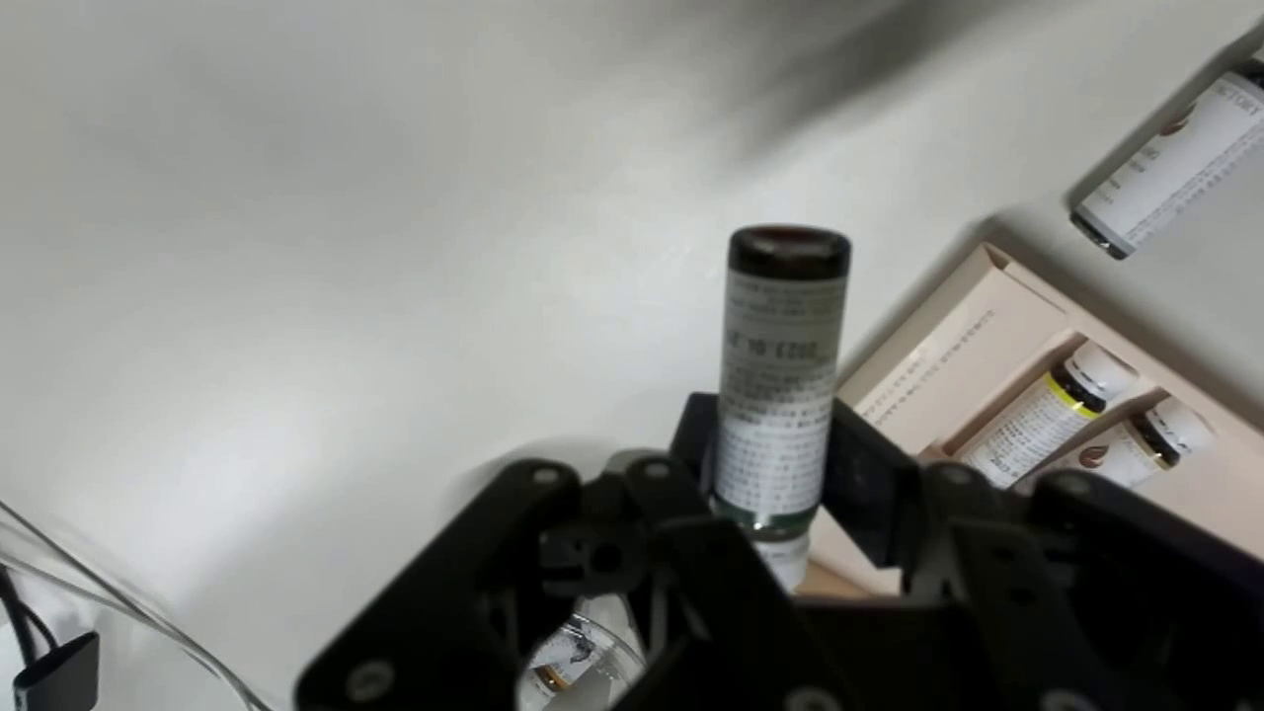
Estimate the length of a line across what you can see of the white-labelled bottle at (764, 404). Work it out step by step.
Actual span ≈ 2.3 cm
Opposite edges: (719, 399), (831, 412)
Span in pixels = √((831 - 719)² + (412 - 399)²) = 113 px
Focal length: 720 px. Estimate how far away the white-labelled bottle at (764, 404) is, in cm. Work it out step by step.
Depth = focal length · actual span / span in pixels = 720 · 2.3 / 113 = 14.7 cm
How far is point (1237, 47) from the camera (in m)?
0.228
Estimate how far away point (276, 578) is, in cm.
45.2
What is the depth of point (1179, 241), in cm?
26.3
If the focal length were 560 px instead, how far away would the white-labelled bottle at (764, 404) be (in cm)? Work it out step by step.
Depth = focal length · actual span / span in pixels = 560 · 2.3 / 113 = 11.4 cm
